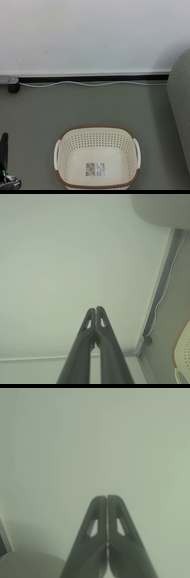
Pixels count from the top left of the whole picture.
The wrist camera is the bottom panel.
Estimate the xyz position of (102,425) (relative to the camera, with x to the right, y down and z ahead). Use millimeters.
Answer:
(25, -166, 721)

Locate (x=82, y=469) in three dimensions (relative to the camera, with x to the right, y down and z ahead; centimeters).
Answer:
(-3.7, -4.3, 80.0)

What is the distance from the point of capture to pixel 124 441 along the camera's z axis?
0.737 metres

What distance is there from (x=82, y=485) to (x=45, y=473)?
12.4cm

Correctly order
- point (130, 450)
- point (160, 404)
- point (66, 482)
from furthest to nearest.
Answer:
point (66, 482)
point (130, 450)
point (160, 404)

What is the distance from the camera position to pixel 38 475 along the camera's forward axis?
0.832 metres

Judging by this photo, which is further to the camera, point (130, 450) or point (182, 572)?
point (182, 572)

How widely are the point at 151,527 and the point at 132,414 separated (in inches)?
16.07

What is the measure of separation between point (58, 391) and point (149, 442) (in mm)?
292

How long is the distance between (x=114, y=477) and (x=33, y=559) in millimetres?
366

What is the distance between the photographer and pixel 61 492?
85.5 cm

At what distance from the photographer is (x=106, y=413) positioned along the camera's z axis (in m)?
0.702

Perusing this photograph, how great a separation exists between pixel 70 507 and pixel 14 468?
0.226m

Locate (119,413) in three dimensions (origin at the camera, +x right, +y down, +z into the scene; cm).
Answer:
(7.0, -19.3, 69.8)

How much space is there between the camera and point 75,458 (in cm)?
78.4

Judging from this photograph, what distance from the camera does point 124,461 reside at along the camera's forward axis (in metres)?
0.769

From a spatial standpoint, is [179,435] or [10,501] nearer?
[179,435]

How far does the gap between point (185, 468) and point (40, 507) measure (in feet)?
1.655

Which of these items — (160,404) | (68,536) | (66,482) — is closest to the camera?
(160,404)

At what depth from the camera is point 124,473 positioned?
2.591 feet

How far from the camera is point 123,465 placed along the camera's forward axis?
0.777 meters

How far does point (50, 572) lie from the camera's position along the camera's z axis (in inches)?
30.18

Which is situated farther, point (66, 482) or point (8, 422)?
point (66, 482)
